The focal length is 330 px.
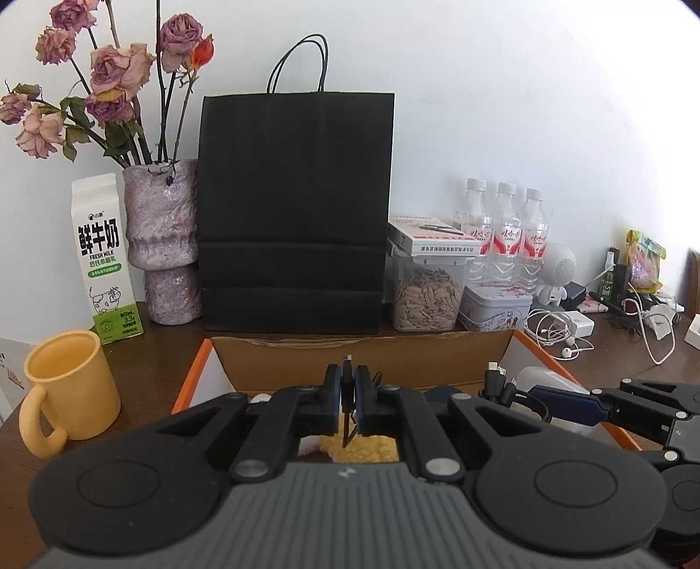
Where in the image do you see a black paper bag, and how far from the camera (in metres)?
[295,210], 0.404 metres

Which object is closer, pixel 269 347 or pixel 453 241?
pixel 269 347

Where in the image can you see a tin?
(496, 307)

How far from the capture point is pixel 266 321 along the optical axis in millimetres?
450

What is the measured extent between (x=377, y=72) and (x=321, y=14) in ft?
0.472

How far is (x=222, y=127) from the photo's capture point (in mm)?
360

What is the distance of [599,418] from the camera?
136 mm

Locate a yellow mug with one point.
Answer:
(72, 385)

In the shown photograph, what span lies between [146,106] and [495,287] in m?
0.650

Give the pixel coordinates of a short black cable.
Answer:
[346,370]

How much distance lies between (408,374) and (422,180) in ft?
1.069

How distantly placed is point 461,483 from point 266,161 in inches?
15.93

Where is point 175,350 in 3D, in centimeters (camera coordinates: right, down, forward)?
(-23.0, 7.8, 38.9)

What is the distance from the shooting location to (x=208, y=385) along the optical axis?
0.255 m

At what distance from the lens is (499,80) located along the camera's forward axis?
1.456 ft

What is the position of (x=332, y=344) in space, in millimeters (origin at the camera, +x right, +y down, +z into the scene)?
(-14, 49, 305)

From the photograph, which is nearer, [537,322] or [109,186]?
[109,186]

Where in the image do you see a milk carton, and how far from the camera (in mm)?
[103, 258], 345 mm

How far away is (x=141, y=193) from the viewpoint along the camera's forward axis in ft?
1.169

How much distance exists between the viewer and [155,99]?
40.0 cm

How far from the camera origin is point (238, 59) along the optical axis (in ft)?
1.329

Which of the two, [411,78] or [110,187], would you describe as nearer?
[110,187]
